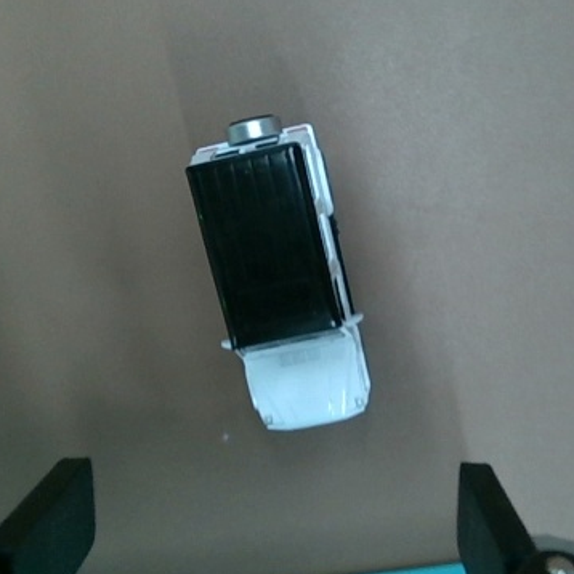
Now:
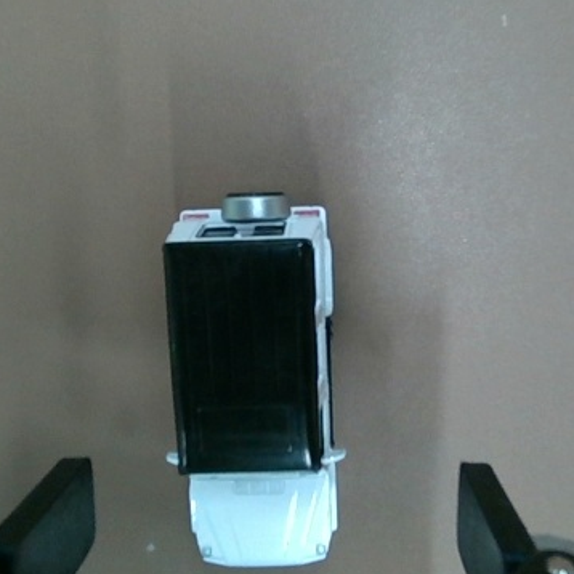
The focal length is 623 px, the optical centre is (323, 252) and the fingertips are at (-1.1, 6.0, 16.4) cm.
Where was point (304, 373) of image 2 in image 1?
[314, 249]
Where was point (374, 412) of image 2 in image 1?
[387, 292]
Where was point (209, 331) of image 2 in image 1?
[233, 230]
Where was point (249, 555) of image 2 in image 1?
[303, 417]
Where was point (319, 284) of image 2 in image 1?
[315, 182]
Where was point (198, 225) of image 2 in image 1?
[210, 153]
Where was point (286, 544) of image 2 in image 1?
[330, 402]
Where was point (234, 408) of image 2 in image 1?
[265, 288]
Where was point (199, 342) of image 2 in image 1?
[227, 241]
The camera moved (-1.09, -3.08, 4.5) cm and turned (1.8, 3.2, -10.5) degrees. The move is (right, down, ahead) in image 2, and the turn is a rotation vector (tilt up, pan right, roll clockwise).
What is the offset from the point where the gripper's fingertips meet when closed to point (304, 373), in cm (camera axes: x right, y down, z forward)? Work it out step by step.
Same point in image 1: (314, 249)
Lens distortion: small
Corrected for the turn = (314, 249) rotated by (-1.8, -3.2, 10.5) degrees = (278, 264)
Parallax in y = 264 - 373 = -109 px
Pixels from centre = 264 - 252 = 12 px
Depth = (focal length * move down - pixels from centre * move ahead) / parallax = (623 * (-3.08) - 12 * 4.5) / (-109) = (-1918.84 - 54) / (-109) = -1972.84 / (-109) = 18.1 cm
Right of the camera = (x - centre x) * depth / focal length = (304 - 323) * 18.1 / 623 = -0.6 cm
Down from the camera = (y - centre y) * depth / focal length = (373 - 252) * 18.1 / 623 = 3.5 cm
From the fingertips = (right, down, depth) - fingertips = (-0.6, 3.5, 18.1) - (-1.1, 6.0, 16.4) = (0.5, -2.5, 1.7) cm
Between the fingers? no
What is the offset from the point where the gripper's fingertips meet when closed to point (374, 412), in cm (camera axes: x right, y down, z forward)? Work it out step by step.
Same point in image 1: (387, 292)
Lens distortion: small
Corrected for the turn = (387, 292) rotated by (-1.8, -3.2, 10.5) degrees = (342, 319)
Parallax in y = 319 - 412 = -93 px
Pixels from centre = 319 - 252 = 67 px
Depth = (focal length * move down - pixels from centre * move ahead) / parallax = (623 * (-3.08) - 67 * 4.5) / (-93) = (-1918.84 - 301.5) / (-93) = -2220.34 / (-93) = 23.9 cm
Right of the camera = (x - centre x) * depth / focal length = (374 - 323) * 23.9 / 623 = 2.0 cm
Down from the camera = (y - centre y) * depth / focal length = (412 - 252) * 23.9 / 623 = 6.1 cm
From the fingertips = (right, down, depth) - fingertips = (2.0, 6.1, 23.9) - (-1.1, 6.0, 16.4) = (3.1, 0.1, 7.5) cm
Between the fingers? no
